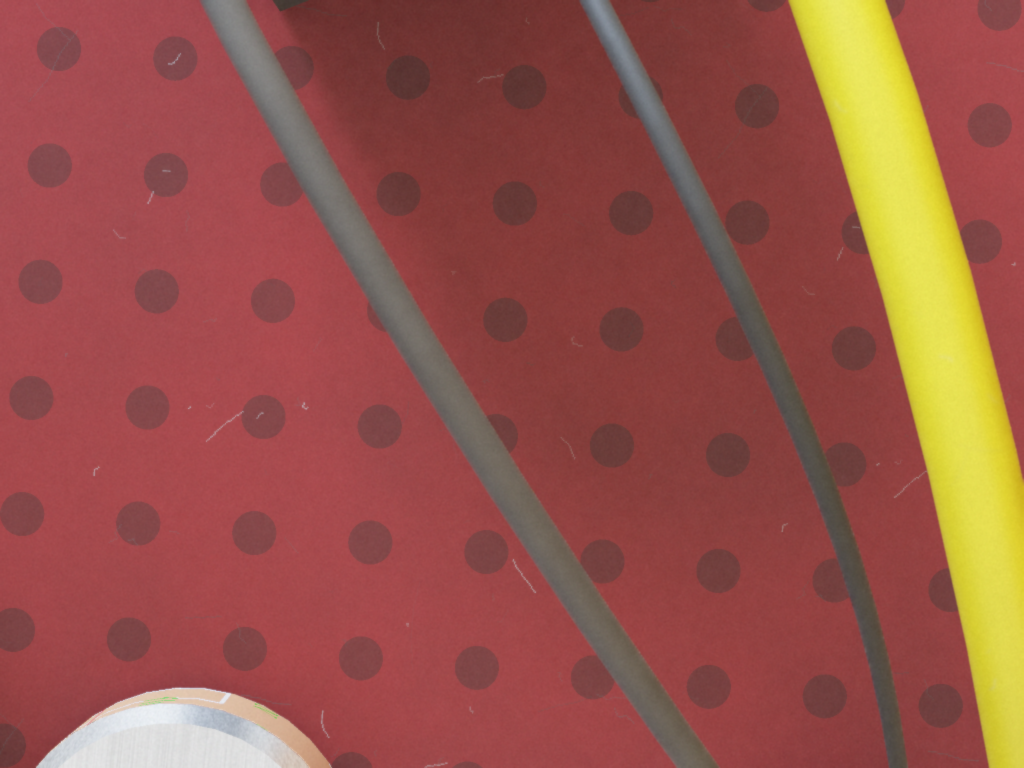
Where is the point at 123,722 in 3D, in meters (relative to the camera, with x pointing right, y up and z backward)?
(-0.092, -0.080, -0.567)

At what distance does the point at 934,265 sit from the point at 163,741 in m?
0.30

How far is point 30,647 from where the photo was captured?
600mm

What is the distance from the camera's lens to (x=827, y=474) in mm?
348

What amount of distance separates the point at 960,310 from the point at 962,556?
3.4 centimetres

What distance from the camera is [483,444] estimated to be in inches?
12.61

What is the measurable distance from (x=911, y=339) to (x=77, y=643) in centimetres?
32.9

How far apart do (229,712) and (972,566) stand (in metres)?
0.28

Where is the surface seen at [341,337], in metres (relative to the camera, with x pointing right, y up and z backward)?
(-0.043, 0.012, -0.599)

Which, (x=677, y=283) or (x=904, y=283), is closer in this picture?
(x=904, y=283)

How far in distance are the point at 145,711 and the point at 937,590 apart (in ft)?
0.65

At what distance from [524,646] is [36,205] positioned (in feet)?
0.54

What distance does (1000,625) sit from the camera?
0.33 metres

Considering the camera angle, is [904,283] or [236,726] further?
[236,726]

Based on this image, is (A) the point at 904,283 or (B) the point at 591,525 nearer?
(A) the point at 904,283

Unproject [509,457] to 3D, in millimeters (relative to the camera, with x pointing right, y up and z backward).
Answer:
(0, -10, -324)

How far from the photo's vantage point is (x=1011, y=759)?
33.6cm

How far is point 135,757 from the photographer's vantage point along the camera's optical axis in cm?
56.5

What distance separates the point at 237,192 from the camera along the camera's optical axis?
1.964 feet

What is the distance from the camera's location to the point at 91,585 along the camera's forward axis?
0.60 m

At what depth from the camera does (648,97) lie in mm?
320
